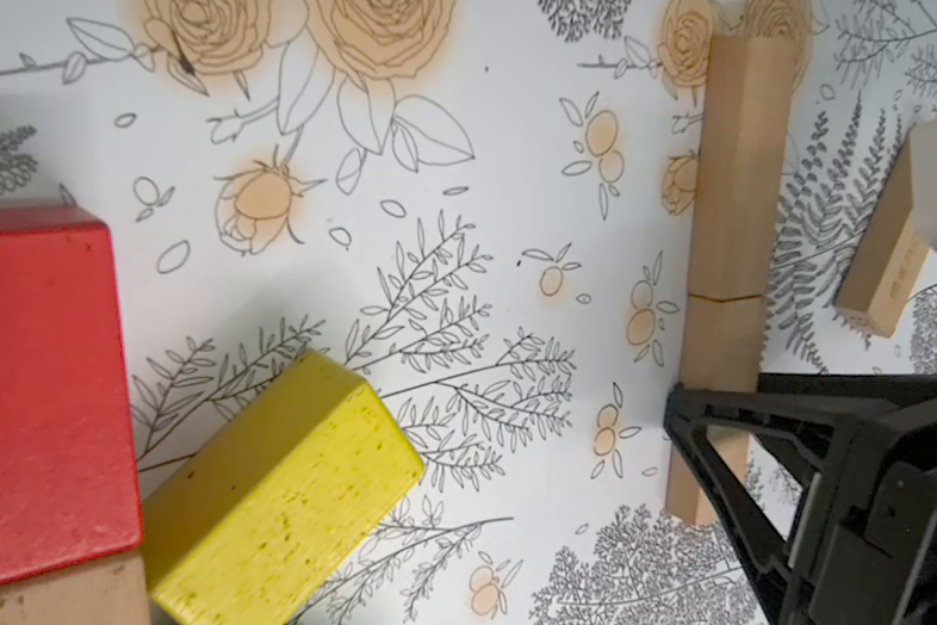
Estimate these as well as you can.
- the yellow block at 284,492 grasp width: 3.9 cm
